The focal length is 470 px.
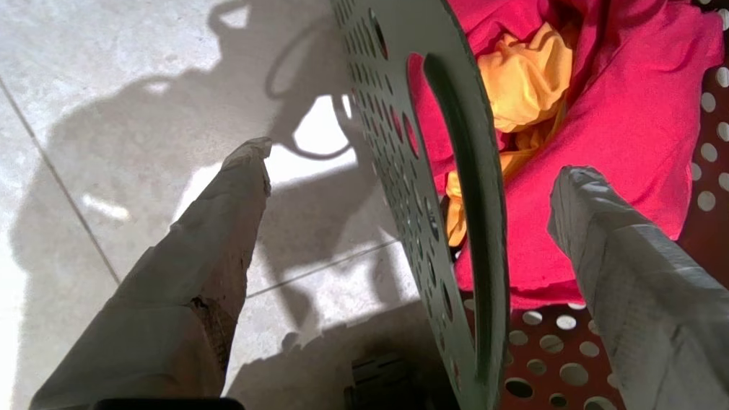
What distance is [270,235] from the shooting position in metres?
0.53

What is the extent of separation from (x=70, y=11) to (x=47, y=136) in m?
0.12

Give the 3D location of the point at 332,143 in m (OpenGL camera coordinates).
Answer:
(-0.037, 0.069, -0.516)

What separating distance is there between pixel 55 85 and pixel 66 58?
0.03 metres

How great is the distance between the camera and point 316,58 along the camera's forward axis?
488mm

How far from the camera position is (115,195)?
490 millimetres

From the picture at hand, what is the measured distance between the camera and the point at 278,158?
1.667ft

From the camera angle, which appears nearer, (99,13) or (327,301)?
(99,13)

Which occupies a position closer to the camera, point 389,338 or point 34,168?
point 34,168

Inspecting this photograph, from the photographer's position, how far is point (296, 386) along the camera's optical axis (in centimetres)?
58.6

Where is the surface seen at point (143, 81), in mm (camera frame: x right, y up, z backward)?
(-222, 124, -466)

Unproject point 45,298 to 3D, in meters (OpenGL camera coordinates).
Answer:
(-0.346, -0.101, -0.506)

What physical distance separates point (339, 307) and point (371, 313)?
1.58 inches

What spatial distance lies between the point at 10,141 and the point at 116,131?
0.10 m

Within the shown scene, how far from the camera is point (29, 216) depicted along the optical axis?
48.1 centimetres

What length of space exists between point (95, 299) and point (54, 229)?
0.09 m

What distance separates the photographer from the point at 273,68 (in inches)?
19.06

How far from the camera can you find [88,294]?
1.681 feet

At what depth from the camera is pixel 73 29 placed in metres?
0.44

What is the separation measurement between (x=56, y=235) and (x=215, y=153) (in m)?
0.19

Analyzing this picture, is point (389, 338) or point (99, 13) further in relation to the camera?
point (389, 338)
